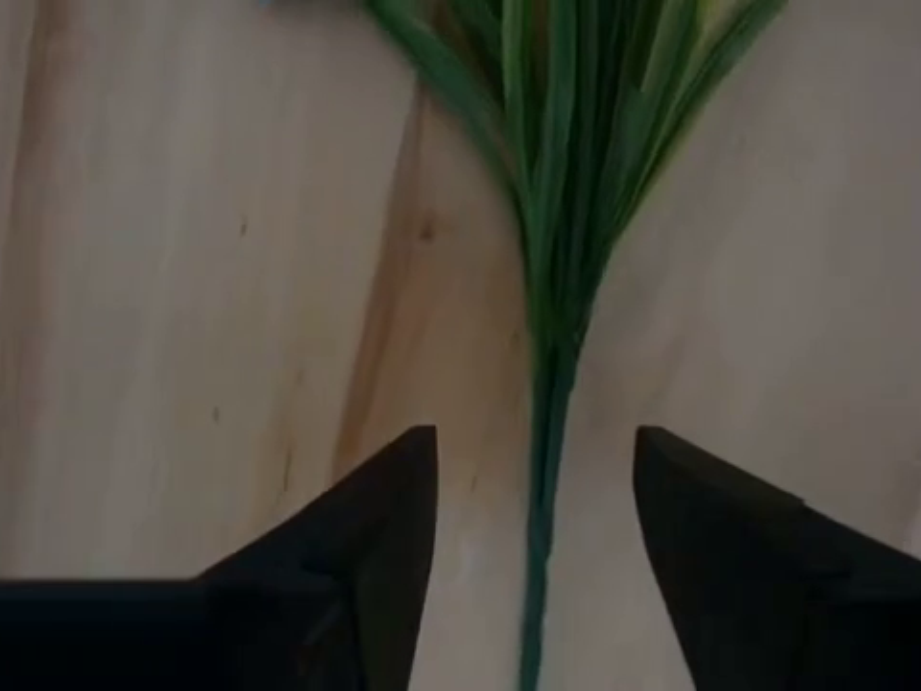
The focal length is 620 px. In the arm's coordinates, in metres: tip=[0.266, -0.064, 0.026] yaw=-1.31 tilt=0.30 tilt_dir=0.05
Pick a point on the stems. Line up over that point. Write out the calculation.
Stems: pixel (542, 442)
Going straight down, the gripper lands at: (522, 427)
Offset right in the image ≈ 0.004 m
Offset up in the image ≈ -0.003 m
Image right, in the arm's axes = (cos(yaw), sin(yaw)) = (cos(-1.31), sin(-1.31)) = (0.258, -0.966)
Image up, in the arm's axes = (-sin(yaw), cos(yaw)) = (0.966, 0.258)
Move = offset right · image right + offset up · image up = 0.004 · (0.258, -0.966) + (-0.003) · (0.966, 0.258) = (-0.002, -0.005) m
New position = tip + move = (0.266, -0.064) + (-0.002, -0.005) = (0.264, -0.069) m
Length of the move = √((-0.002)² + (-0.005)²) = 0.005 m
Lined up to begin with (within 0.02 m)? 0.005 < 0.02, so yes
